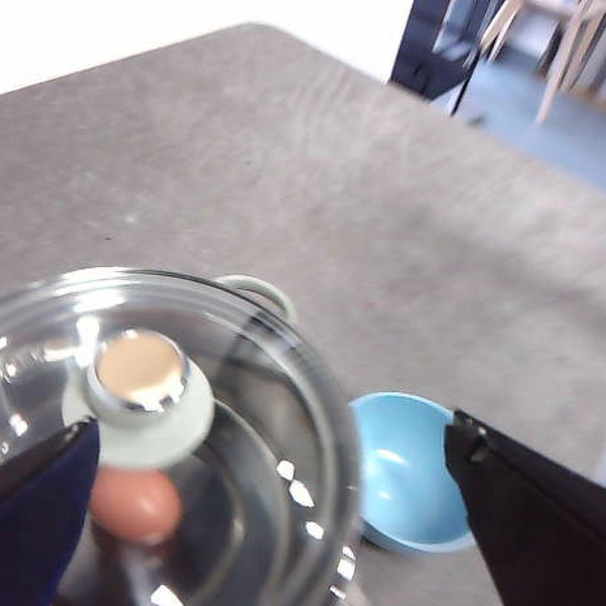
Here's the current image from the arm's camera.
shift to point the fingers at the lid @ column 262, row 468 = Left 0.8 cm, down 16.5 cm
the brown egg side relative to gripper (left/right) = Left
